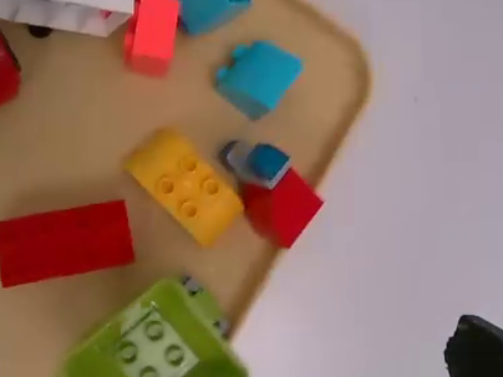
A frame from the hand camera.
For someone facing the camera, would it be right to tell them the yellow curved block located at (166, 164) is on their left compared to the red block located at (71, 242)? yes
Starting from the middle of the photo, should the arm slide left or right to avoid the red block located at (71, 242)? right
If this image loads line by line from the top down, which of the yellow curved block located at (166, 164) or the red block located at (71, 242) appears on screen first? the yellow curved block
